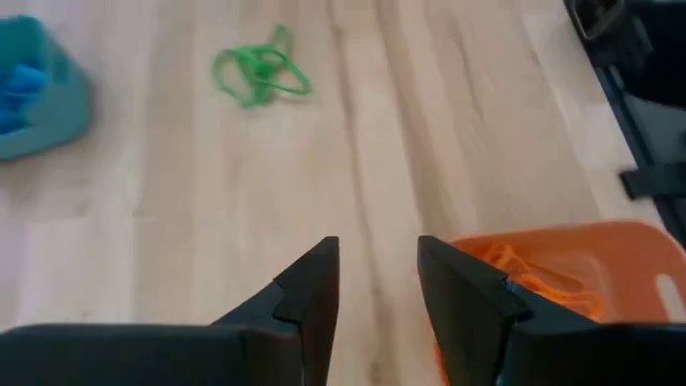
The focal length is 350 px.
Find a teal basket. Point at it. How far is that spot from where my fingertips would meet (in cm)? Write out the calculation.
Where the fingertips would meet: pixel (378, 257), depth ~ 11.0 cm
Teal basket: pixel (56, 114), depth ~ 28.6 cm
Ahead = object depth - fingertip depth = 28.6 - 11.0 = 17.6 cm
Right of the fingertips ~ -25.1 cm
Down from the fingertips ~ -8.7 cm
Distance = sqrt(ahead**2 + right**2 + down**2) = sqrt(17.6**2 + (-25.1)**2 + (-8.7)**2) = 31.9 cm
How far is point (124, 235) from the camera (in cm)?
28.4
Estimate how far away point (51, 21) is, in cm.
36.8
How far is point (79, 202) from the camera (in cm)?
29.6
